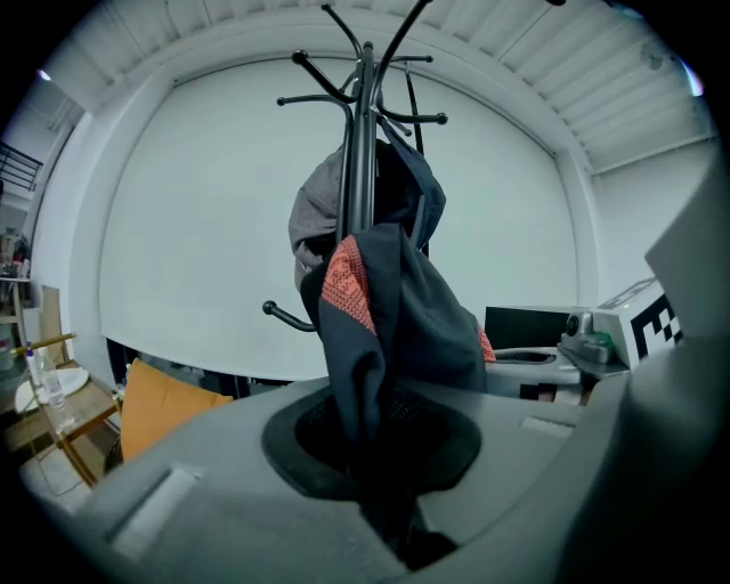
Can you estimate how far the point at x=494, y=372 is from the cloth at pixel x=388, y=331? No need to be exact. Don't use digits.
eight centimetres
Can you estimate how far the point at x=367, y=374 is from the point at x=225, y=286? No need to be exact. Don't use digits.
sixty-three centimetres
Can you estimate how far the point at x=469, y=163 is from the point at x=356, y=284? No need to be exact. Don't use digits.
one hundred two centimetres
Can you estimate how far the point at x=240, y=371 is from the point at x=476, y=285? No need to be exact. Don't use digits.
ninety-eight centimetres
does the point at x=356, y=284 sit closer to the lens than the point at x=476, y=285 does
yes
